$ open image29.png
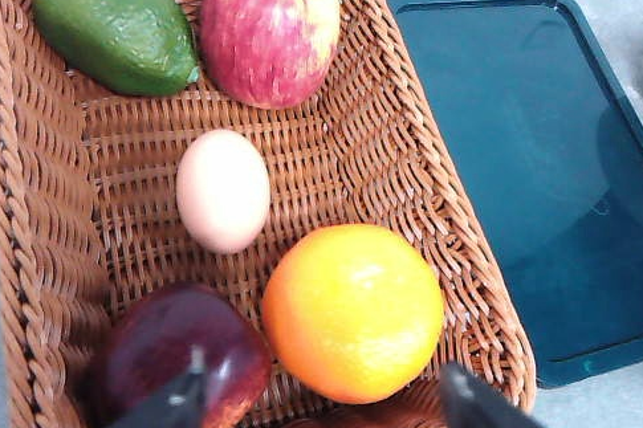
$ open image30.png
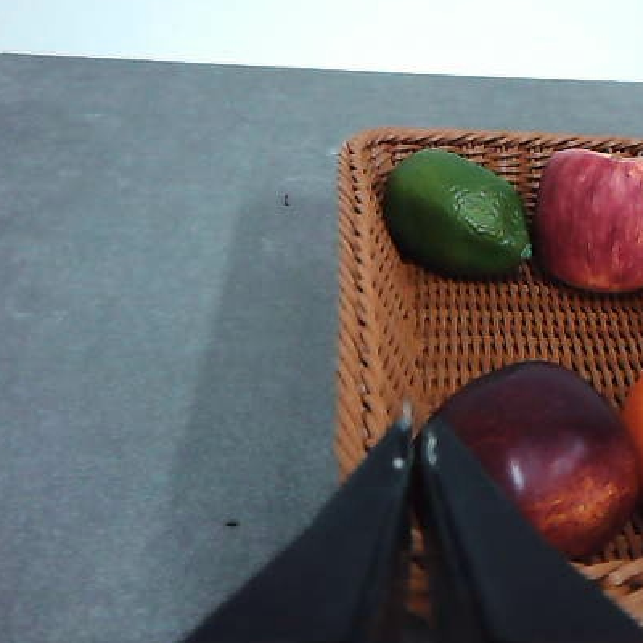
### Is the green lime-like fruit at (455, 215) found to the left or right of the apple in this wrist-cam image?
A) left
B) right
A)

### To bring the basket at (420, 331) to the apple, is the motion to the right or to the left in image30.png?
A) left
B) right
B)

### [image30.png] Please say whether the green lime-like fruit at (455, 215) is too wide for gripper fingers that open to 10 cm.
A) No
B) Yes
A)

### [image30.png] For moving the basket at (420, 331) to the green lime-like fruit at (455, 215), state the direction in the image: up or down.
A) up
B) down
A)

